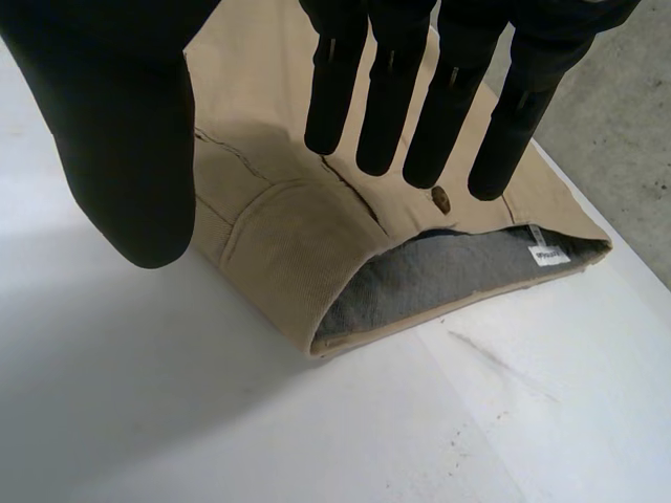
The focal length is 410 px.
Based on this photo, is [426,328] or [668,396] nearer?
[426,328]

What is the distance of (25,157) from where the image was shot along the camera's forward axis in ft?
0.444

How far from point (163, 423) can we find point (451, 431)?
0.113 m

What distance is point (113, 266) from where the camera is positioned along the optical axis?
13.0 cm

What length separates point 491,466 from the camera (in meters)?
0.168

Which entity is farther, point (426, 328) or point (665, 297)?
point (665, 297)

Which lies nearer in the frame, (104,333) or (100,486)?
(100,486)

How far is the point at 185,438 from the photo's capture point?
0.113m

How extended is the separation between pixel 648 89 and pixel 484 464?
597 mm

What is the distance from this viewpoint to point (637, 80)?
1.794ft

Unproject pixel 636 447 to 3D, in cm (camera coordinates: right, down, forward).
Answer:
(18.0, 11.8, 24.1)

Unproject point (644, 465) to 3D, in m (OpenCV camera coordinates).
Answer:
(0.179, 0.125, 0.235)

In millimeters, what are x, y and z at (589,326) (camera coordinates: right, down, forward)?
(193, 59, 307)

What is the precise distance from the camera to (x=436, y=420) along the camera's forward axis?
166mm

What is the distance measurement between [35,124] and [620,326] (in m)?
0.419

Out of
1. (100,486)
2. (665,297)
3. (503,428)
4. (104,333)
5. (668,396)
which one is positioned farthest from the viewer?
(665,297)

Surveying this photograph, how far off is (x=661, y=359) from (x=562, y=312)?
14.7cm

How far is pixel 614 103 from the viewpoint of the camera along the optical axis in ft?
1.860

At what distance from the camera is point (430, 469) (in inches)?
5.92

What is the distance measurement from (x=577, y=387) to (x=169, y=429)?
234 mm

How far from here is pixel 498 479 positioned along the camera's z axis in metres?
0.166

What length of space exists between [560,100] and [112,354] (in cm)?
68.6

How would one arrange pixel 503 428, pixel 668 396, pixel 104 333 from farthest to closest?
pixel 668 396 > pixel 503 428 > pixel 104 333
